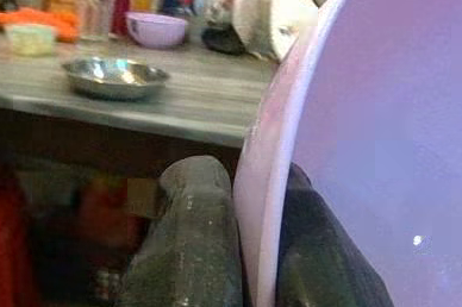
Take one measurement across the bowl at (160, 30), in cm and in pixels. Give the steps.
Actual size ≈ 12.2 cm
Edges: (127, 28), (184, 33)
Size in the image = √((184 - 127)² + (33 - 28)²) = 57 px
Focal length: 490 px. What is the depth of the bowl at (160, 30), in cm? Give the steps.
Distance = focal length × actual size / size in the image = 490 × 12.2 / 57 = 104.9 cm
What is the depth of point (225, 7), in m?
1.125
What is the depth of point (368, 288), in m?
0.060
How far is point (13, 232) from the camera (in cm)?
89.5
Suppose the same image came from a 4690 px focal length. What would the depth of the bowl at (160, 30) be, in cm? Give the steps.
Distance = focal length × actual size / size in the image = 4690 × 12.2 / 57 = 1003.8 cm
